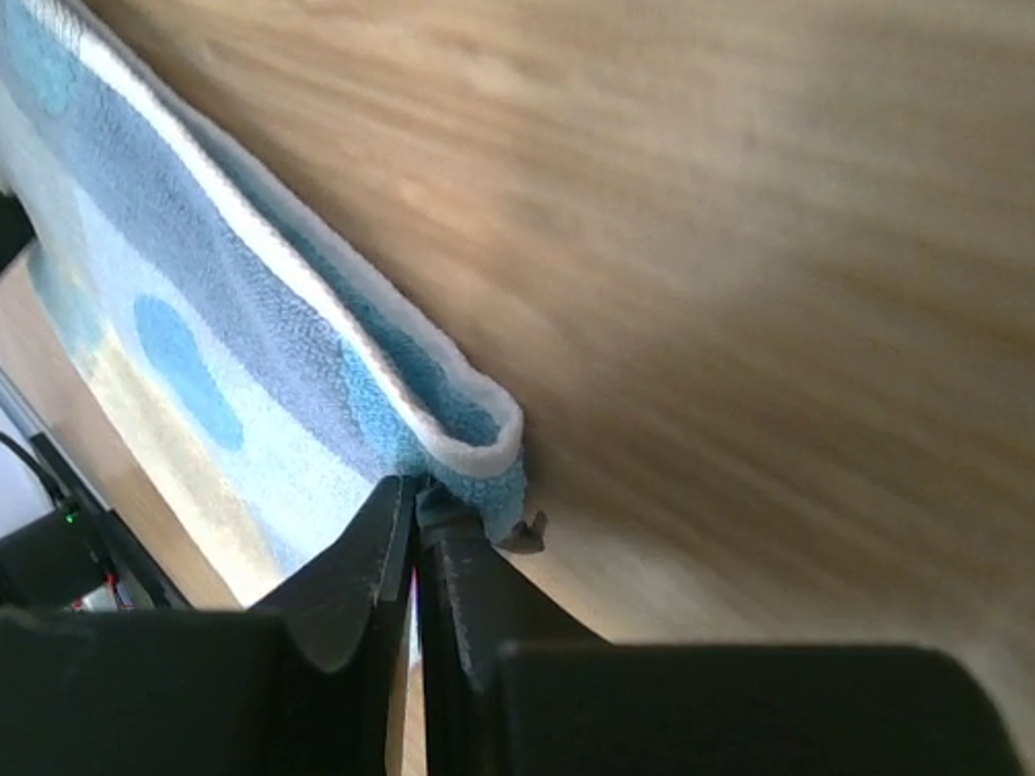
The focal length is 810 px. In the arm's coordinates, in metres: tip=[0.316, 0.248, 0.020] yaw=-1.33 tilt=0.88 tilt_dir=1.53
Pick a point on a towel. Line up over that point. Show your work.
Towel: at (258, 365)
Where the gripper would land: (451, 469)
Gap right in the image ≈ -0.046 m
Gap up in the image ≈ 0.006 m
Image right, in the arm's axes = (cos(yaw), sin(yaw)) = (cos(-1.33), sin(-1.33)) = (0.238, -0.971)
Image up, in the arm's axes = (-sin(yaw), cos(yaw)) = (0.971, 0.238)
Move = gap right × image right + gap up × image up = -0.046 × (0.238, -0.971) + 0.006 × (0.971, 0.238) = (-0.005, 0.046) m
New position = tip + move = (0.316, 0.248) + (-0.005, 0.046) = (0.311, 0.294) m
Distance to move = √((-0.005)² + 0.046²) = 0.046 m
Lined up before the move (within 0.02 m)? 0.046 ≥ 0.02, so no
